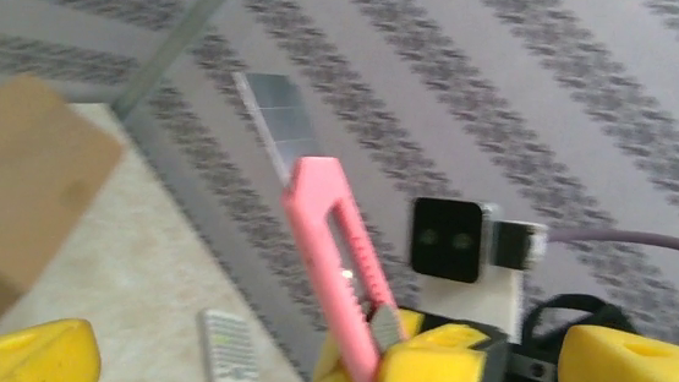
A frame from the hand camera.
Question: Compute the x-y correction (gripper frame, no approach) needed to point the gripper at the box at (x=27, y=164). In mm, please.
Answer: 268 millimeters to the left, 109 millimeters down.

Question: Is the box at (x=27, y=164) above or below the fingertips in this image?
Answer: Above.

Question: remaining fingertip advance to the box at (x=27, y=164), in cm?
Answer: About 31.4 centimeters.

